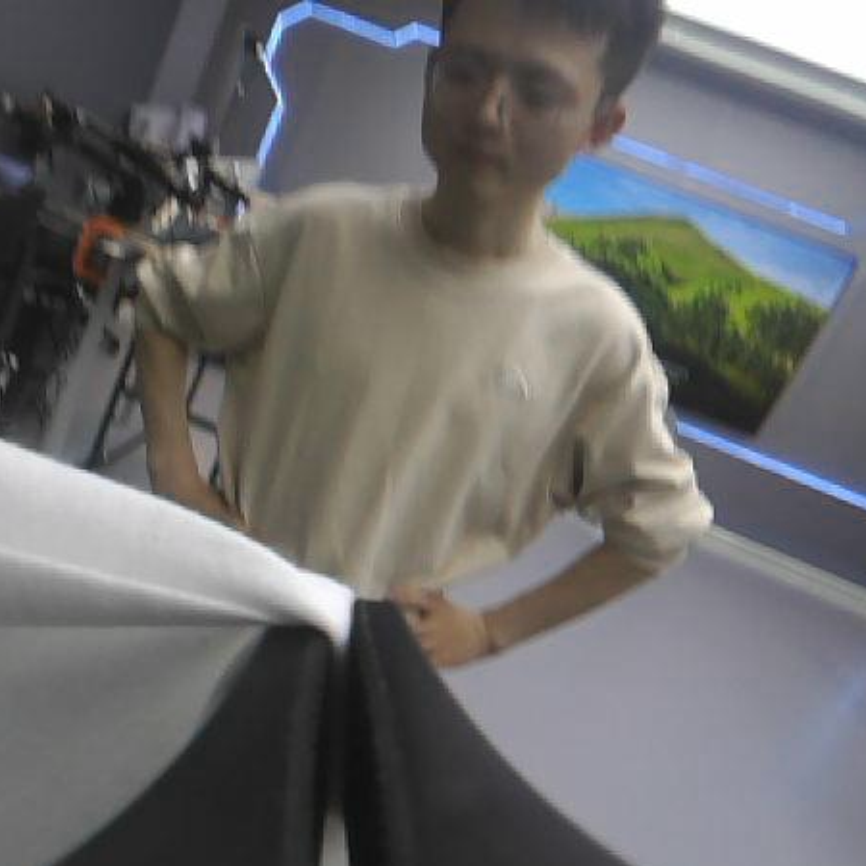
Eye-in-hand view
For the sleeve at <634, 480>, the width is 10.9 centimeters.
